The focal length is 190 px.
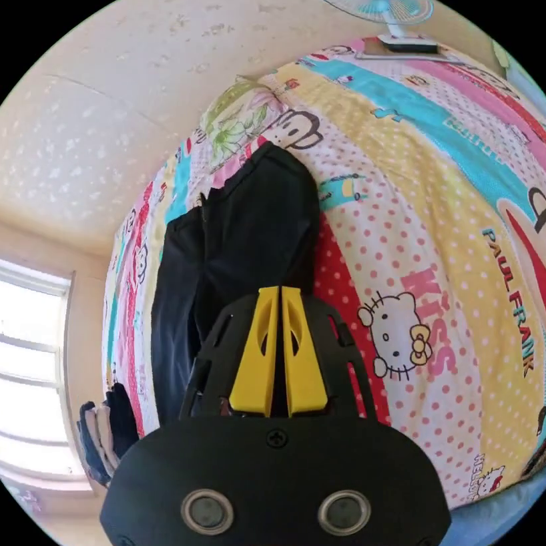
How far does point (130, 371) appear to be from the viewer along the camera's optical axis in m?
0.436

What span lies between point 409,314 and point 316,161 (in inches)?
9.62

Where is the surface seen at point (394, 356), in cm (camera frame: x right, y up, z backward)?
(11.5, -7.6, -14.2)

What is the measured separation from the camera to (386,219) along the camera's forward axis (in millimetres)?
183

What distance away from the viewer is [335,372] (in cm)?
6.4

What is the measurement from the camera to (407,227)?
0.168 metres

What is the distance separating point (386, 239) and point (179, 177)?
636mm

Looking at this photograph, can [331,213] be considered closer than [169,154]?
Yes

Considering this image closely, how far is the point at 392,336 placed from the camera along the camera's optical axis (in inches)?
5.84

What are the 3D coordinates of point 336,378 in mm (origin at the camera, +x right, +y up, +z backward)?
(25, -40, -62)

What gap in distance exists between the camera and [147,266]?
494mm

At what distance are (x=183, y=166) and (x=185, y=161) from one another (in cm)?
2.0

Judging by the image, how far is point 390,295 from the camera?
0.161 m

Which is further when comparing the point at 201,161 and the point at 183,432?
the point at 201,161

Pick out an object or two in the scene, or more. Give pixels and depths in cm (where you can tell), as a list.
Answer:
- pants [249, 234]
- window [3, 361]
- bed sheet [423, 234]: 15.8 cm
- blue cloth [490, 521]

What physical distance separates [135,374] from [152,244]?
400mm

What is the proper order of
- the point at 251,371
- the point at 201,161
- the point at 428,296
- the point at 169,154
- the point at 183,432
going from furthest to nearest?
the point at 169,154
the point at 201,161
the point at 428,296
the point at 251,371
the point at 183,432

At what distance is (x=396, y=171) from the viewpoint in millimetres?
191
